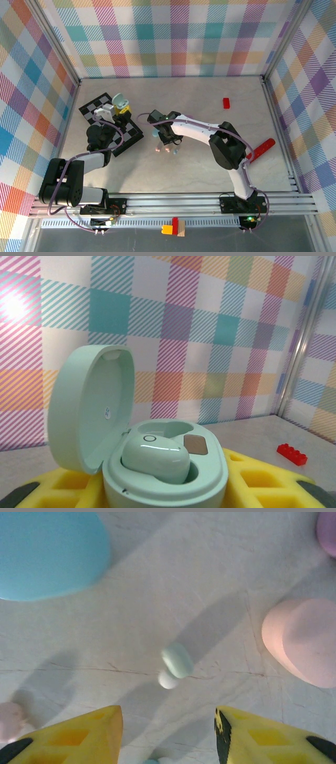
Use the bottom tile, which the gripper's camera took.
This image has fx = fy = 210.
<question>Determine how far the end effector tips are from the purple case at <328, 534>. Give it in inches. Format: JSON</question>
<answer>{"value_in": 5.6}</answer>
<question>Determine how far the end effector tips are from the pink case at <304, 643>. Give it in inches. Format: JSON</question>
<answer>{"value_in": 3.3}</answer>
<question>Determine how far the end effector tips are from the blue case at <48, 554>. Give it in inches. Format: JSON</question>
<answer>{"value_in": 3.4}</answer>
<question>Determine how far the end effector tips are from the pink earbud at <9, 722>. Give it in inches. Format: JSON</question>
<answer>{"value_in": 3.4}</answer>
